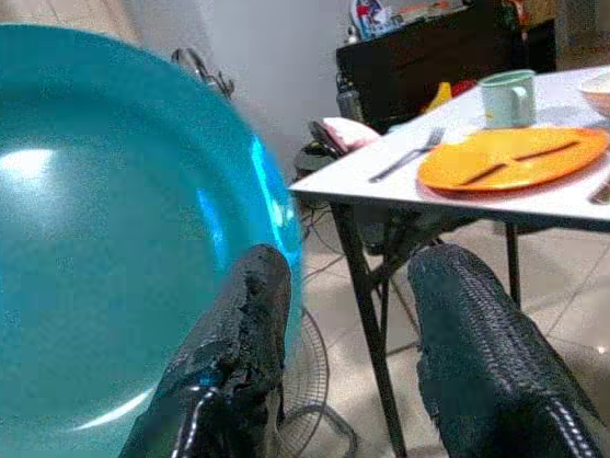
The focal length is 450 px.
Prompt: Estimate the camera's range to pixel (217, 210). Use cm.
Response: About 19.6 centimetres.

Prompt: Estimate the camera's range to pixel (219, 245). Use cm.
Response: About 19.2 centimetres.

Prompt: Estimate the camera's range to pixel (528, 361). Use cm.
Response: About 6.1 centimetres.

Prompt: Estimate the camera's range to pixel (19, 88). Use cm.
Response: About 18.3 centimetres.

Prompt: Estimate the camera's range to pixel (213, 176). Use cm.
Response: About 20.0 centimetres.

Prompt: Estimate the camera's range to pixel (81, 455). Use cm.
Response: About 15.1 centimetres.

